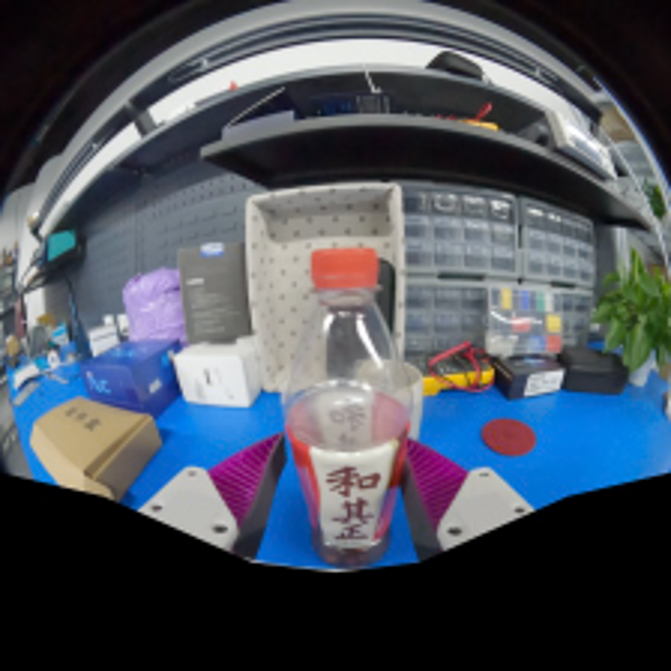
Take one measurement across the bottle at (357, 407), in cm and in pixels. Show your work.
Physical size ≈ 5.4 cm
Edge pixels: (283, 407), (411, 407)
Apparent size = 411 - 283 = 128 px
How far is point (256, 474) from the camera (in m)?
0.099
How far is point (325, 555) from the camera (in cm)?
14.2
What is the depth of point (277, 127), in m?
0.300
